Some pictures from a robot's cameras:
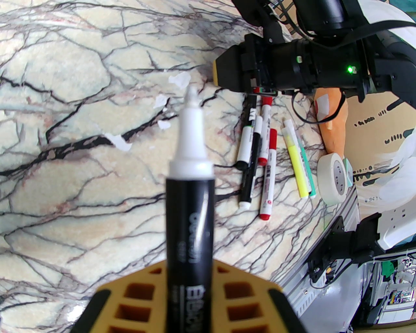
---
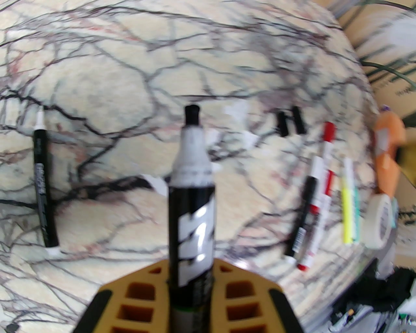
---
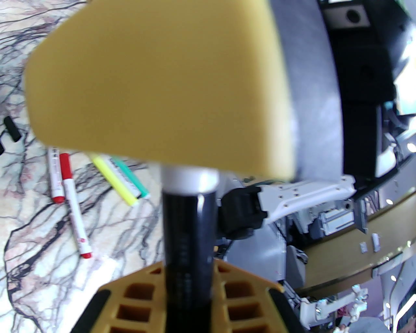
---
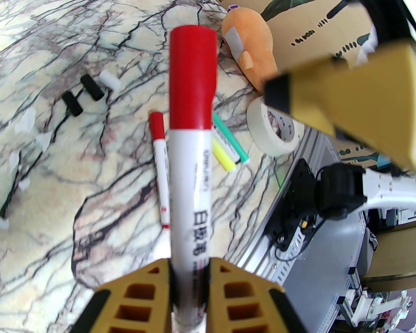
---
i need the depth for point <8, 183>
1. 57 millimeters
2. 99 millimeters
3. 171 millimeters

3

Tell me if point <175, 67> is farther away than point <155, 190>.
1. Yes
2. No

2

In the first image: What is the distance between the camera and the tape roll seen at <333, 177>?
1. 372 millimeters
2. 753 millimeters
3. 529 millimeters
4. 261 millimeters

1

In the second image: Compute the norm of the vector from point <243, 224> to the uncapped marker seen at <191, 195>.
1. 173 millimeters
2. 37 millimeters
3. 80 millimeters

1

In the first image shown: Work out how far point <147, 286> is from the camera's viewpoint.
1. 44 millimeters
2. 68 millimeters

2

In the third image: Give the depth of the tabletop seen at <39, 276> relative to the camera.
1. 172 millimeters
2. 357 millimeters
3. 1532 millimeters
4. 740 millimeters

1

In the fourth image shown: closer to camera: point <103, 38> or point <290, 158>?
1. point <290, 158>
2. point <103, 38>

2

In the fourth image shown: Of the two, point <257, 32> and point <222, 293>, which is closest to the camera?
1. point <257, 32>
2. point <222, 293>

2

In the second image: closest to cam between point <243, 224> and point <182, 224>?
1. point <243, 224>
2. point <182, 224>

2

